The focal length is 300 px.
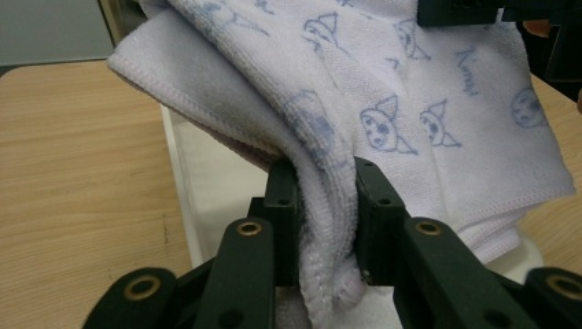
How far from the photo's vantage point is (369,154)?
12.1 cm

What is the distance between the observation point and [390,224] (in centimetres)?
7.8

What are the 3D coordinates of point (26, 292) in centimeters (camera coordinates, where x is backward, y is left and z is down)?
(-21.2, 19.0, 9.2)

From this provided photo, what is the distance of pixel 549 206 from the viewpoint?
0.331m

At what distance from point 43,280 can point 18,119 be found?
0.195 metres

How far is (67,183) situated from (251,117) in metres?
0.271

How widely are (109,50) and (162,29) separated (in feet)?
4.620

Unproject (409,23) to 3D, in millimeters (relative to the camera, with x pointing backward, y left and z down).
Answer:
(-168, -67, -80)

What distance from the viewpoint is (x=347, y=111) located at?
0.362ft

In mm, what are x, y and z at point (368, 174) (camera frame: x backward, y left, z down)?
(-93, -24, 3)

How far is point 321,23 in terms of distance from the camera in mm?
134

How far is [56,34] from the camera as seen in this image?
1088mm

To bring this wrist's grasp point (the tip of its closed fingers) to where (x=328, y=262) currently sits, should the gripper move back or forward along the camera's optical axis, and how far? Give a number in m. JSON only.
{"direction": "back", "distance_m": 0.028}

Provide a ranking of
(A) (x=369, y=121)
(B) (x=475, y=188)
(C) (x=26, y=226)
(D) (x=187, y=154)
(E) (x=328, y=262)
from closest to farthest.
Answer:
(E) (x=328, y=262) → (A) (x=369, y=121) → (B) (x=475, y=188) → (C) (x=26, y=226) → (D) (x=187, y=154)

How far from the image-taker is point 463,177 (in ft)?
0.516

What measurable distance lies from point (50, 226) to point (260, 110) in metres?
0.257

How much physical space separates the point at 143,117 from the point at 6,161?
5.01 inches

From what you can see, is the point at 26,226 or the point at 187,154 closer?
the point at 26,226

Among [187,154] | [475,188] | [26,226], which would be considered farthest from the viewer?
[187,154]

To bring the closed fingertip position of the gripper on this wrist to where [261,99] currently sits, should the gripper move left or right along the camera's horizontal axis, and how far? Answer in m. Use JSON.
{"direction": "left", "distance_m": 0.018}

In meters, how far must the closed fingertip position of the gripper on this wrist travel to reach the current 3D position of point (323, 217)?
0.028

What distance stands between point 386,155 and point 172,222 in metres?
0.206

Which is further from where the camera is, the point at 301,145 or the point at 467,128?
the point at 467,128

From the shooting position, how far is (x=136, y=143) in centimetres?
31.4

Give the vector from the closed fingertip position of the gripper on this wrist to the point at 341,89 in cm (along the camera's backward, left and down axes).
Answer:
(-0.6, -1.0, -3.7)

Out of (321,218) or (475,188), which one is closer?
(321,218)

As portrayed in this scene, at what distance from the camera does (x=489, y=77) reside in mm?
166
